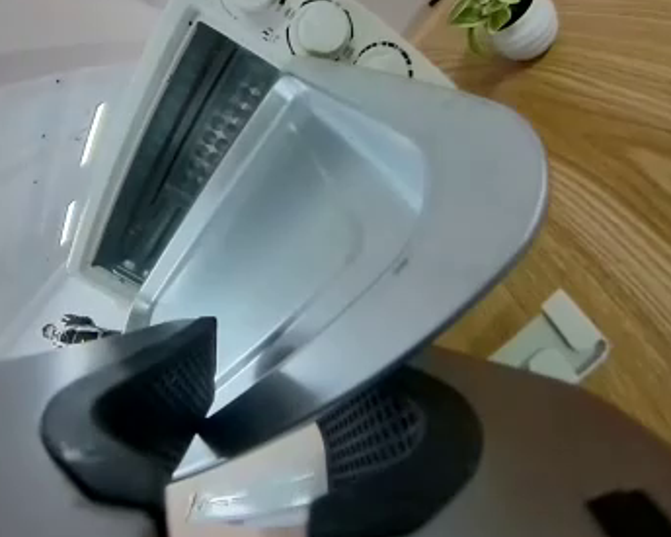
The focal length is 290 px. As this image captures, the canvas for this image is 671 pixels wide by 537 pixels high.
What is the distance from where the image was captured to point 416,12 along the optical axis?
399mm

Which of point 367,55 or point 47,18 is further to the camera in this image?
point 47,18

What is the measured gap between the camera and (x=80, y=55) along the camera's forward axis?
112.4 centimetres

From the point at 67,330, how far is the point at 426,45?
3.409 metres

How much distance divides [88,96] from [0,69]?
340.1 cm

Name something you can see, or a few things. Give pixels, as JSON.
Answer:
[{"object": "tray", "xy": [365, 202]}]

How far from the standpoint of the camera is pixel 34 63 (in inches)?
30.82

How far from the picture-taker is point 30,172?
2702 mm

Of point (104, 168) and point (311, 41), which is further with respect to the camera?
point (104, 168)

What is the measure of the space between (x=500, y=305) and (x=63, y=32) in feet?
8.197

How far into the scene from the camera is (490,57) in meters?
0.237

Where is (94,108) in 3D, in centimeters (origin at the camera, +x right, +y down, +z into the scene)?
(-367.8, -227.9, 305.5)

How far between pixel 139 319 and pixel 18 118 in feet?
14.346

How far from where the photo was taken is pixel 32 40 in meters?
0.724

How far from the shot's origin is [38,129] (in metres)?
2.387

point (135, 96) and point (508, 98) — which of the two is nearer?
point (135, 96)

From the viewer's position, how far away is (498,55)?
0.750 ft

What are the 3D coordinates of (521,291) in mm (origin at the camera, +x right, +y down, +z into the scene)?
(106, 18, 167)
